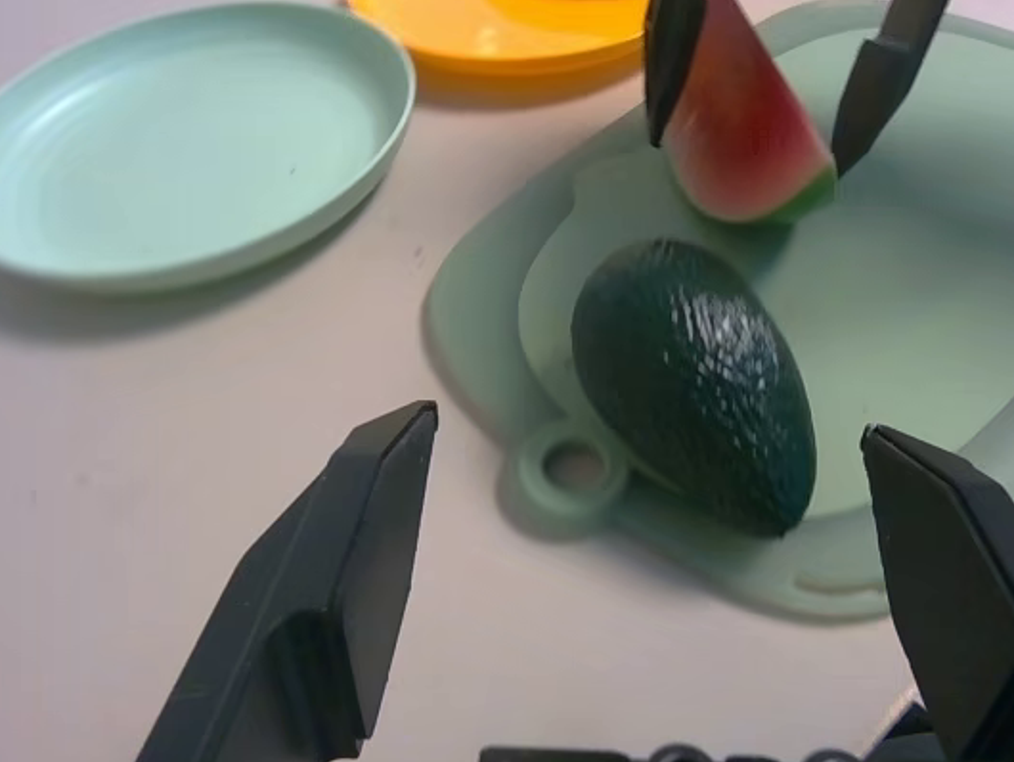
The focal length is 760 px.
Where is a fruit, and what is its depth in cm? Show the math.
Pixel: (683, 360)
Opposite edges: (606, 260), (798, 517)
Apparent span = √((798 - 606)² + (517 - 260)²) = 321 px
Real span ≈ 8.6 cm
Distance from the camera = focal length × real span / apparent span = 760 × 8.6 / 321 = 20.4 cm
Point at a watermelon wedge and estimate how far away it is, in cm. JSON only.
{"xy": [750, 157], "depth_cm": 24.8}
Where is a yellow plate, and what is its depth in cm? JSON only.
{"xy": [479, 20], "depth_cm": 39.1}
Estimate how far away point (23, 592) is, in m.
0.23
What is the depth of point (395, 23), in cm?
37.9
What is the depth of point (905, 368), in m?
0.25
